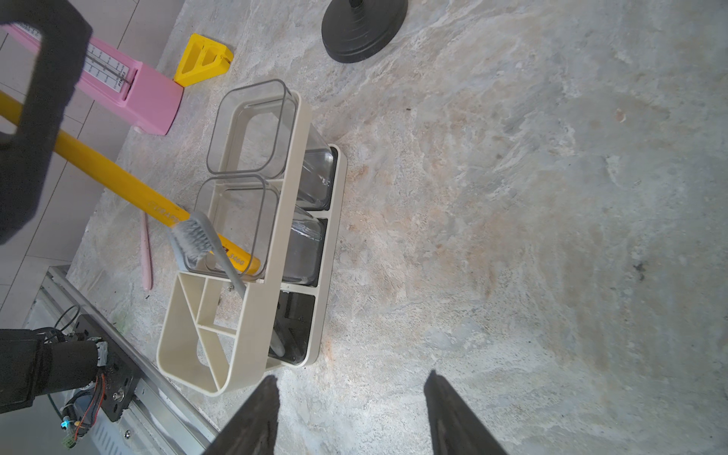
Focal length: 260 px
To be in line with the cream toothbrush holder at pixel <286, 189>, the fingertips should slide 6cm to the left.
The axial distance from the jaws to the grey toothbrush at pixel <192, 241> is 8cm.
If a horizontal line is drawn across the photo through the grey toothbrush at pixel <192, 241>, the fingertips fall below it.
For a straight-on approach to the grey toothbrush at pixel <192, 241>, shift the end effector 10cm to the left and 2cm up.
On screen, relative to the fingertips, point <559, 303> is higher.
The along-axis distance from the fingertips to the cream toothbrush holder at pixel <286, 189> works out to 14cm.
